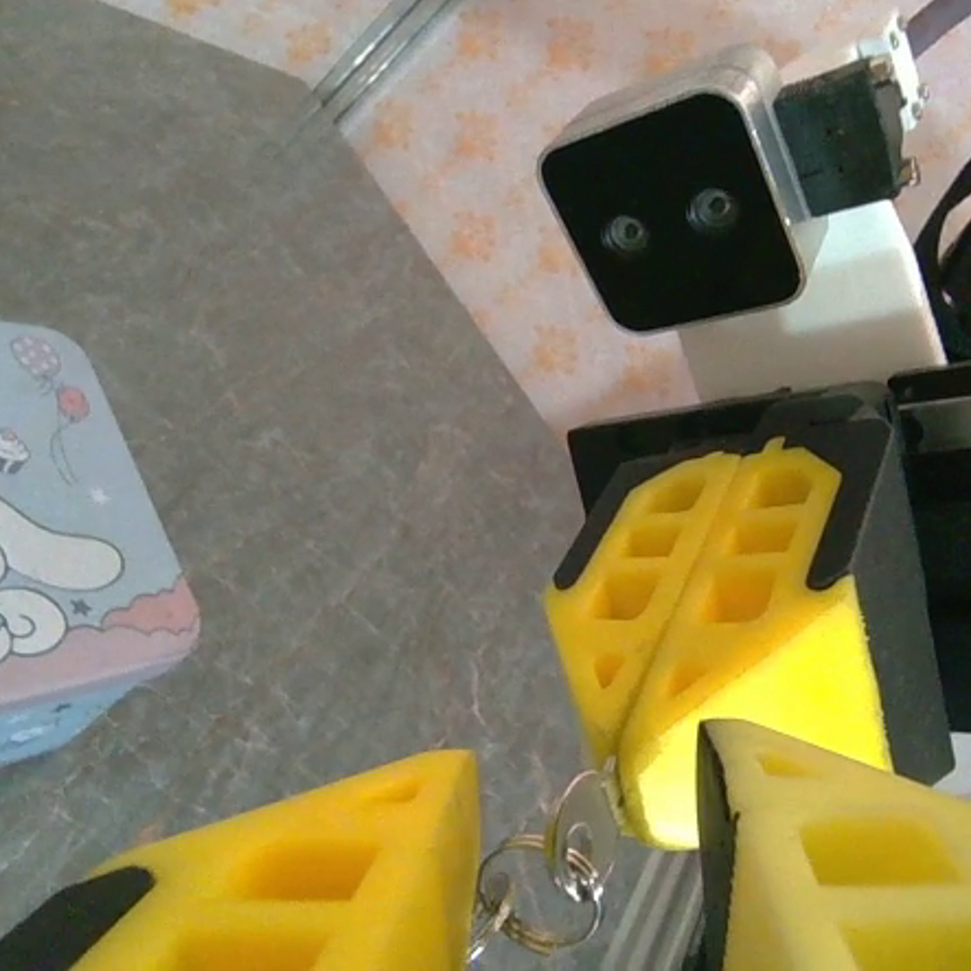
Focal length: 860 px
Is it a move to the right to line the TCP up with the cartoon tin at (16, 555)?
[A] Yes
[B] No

[B] No

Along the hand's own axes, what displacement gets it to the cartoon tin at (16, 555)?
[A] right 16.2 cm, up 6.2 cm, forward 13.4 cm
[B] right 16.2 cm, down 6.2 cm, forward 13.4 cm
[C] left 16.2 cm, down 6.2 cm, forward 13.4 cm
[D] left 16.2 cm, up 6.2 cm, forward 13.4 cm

[C] left 16.2 cm, down 6.2 cm, forward 13.4 cm

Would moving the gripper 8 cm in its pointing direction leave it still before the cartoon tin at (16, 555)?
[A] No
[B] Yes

[B] Yes

